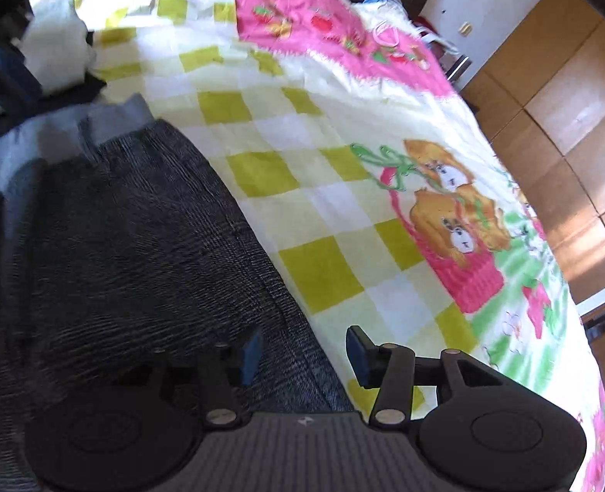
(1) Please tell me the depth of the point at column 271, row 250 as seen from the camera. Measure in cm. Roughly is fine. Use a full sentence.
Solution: The point at column 271, row 250 is at a depth of 21 cm.
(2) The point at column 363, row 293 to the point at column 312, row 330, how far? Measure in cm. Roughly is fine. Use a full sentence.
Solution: The direct distance between the point at column 363, row 293 and the point at column 312, row 330 works out to 6 cm.
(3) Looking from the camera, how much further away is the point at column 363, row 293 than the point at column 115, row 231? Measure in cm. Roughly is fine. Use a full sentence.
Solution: Seen from the camera, the point at column 363, row 293 lies further off than the point at column 115, row 231 by about 8 cm.
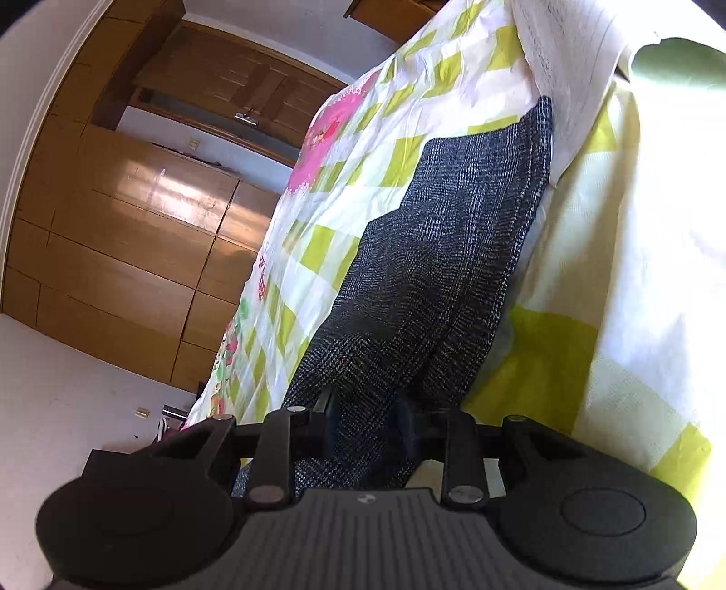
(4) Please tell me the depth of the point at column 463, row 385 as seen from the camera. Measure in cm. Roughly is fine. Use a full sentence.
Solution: The point at column 463, row 385 is at a depth of 13 cm.
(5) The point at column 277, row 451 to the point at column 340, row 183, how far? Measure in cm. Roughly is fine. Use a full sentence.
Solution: The direct distance between the point at column 277, row 451 and the point at column 340, row 183 works out to 43 cm.
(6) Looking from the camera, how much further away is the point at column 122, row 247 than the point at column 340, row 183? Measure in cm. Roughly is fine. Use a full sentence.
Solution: Seen from the camera, the point at column 122, row 247 lies further off than the point at column 340, row 183 by about 144 cm.
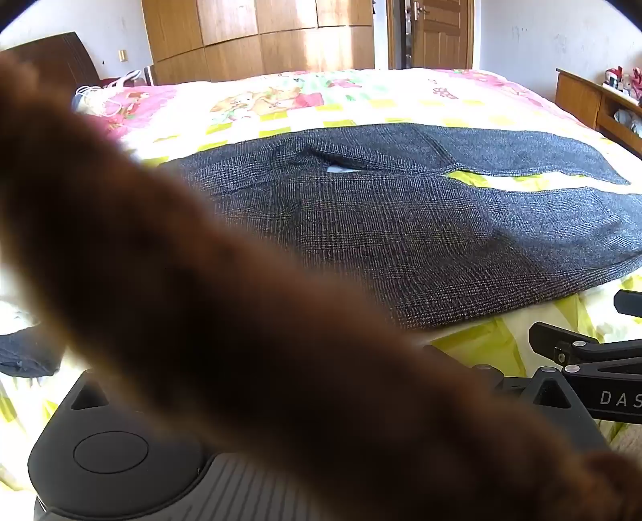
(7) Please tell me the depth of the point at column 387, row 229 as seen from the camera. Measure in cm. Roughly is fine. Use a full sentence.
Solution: The point at column 387, row 229 is at a depth of 24 cm.
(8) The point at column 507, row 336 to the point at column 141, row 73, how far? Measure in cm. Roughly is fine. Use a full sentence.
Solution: The direct distance between the point at column 507, row 336 and the point at column 141, row 73 works out to 190 cm.
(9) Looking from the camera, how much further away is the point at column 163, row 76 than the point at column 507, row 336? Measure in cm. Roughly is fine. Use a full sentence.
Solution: Seen from the camera, the point at column 163, row 76 lies further off than the point at column 507, row 336 by about 151 cm.
